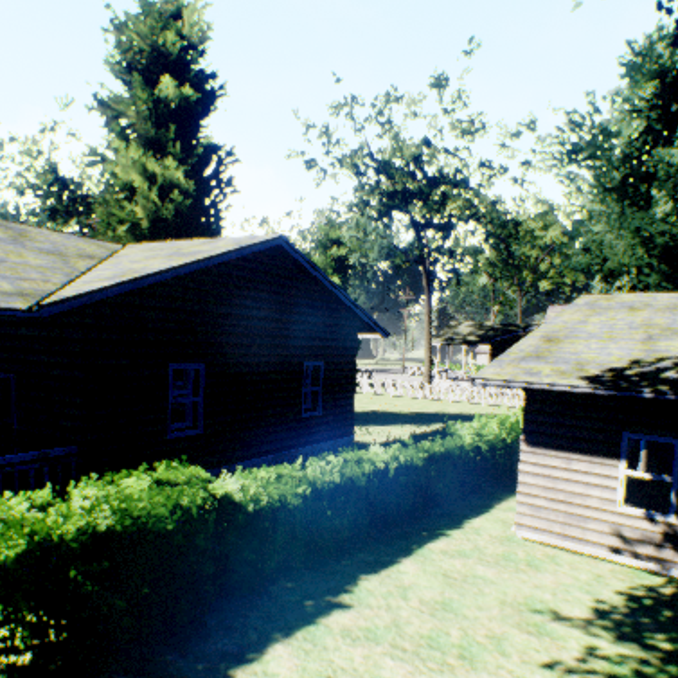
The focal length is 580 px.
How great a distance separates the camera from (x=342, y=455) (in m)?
12.4

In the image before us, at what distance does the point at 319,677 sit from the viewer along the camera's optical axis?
6890mm

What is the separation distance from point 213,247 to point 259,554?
7582 millimetres

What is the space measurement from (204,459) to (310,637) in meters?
6.06

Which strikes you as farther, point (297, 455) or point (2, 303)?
point (297, 455)

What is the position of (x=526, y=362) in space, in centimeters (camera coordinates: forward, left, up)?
(1229, -401, -55)

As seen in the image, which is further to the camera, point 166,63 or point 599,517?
point 166,63

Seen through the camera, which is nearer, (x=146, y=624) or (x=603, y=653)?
(x=146, y=624)

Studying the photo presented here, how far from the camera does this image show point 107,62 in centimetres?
2909

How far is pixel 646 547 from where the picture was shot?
1085 centimetres

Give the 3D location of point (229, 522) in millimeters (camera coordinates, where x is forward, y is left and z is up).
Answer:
(8796, 1714, -2895)

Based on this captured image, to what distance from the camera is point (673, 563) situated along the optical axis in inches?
415

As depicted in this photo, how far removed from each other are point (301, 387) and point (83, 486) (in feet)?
30.2

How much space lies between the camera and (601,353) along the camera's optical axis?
11995 mm

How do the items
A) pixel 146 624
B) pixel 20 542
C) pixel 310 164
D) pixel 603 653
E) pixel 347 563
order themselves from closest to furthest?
pixel 20 542 → pixel 146 624 → pixel 603 653 → pixel 347 563 → pixel 310 164

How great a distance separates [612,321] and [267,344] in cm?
858

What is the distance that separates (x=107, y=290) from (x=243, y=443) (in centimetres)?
564

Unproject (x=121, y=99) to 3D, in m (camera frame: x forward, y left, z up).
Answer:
(28.15, 10.20, 11.07)

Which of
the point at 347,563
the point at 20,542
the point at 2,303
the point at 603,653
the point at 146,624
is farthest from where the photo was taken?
the point at 347,563

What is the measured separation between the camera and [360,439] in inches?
979

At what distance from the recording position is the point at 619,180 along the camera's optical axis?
84.4 ft

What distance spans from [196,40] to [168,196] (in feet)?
25.3

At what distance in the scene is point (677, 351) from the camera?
11.3 m
